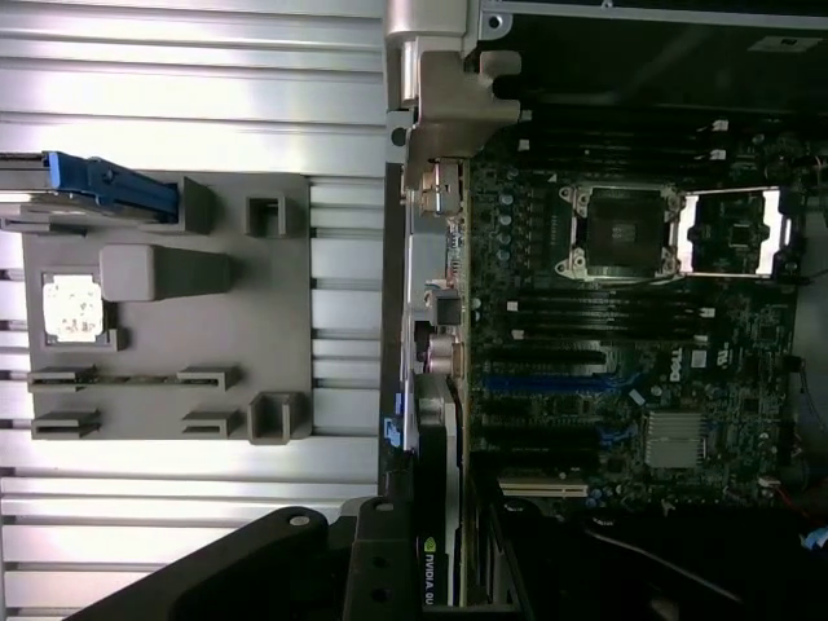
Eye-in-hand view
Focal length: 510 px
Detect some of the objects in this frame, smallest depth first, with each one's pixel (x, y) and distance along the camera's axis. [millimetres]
gray plastic holder: [273, 418], 387 mm
green computer motherboard: [631, 291], 388 mm
silver heat sink: [673, 439], 395 mm

